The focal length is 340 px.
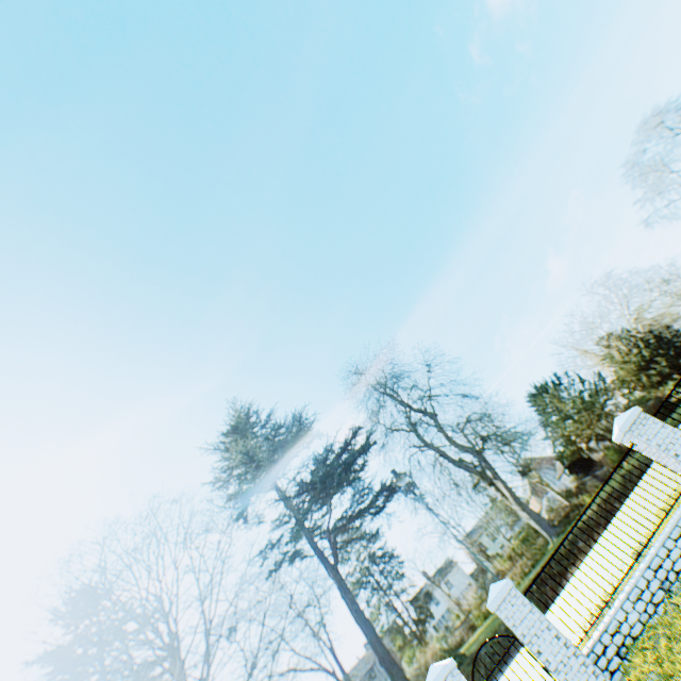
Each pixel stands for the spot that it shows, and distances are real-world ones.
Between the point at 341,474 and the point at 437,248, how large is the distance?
46556mm

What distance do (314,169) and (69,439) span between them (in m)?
63.9

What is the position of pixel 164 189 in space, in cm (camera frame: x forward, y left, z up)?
(6144, 3177, 2717)

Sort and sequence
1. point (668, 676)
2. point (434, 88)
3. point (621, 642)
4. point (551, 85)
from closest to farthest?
point (668, 676) < point (621, 642) < point (551, 85) < point (434, 88)

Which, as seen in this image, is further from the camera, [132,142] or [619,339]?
[132,142]

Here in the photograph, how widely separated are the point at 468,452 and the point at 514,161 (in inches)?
1968

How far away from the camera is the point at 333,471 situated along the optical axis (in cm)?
6544

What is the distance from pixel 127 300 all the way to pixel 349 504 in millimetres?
55850

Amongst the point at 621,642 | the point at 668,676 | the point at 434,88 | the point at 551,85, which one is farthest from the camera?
the point at 434,88

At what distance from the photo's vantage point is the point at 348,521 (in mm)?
62062

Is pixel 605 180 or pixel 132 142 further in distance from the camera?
pixel 132 142

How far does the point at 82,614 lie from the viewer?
5075 centimetres

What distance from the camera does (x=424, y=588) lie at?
5547 cm

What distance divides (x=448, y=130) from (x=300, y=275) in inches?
1429

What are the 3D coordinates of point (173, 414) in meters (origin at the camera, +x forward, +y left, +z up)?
(64.75, 31.67, -14.06)

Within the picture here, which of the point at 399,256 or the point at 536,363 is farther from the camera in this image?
the point at 399,256

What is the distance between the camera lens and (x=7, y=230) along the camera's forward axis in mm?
53562

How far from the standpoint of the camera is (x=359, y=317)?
227 feet

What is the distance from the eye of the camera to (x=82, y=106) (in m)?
53.2

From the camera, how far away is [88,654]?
48781 millimetres

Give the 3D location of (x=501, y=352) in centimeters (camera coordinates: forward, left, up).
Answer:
(6112, -2894, -220)

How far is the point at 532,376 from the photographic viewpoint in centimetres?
5878

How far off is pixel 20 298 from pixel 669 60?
324ft
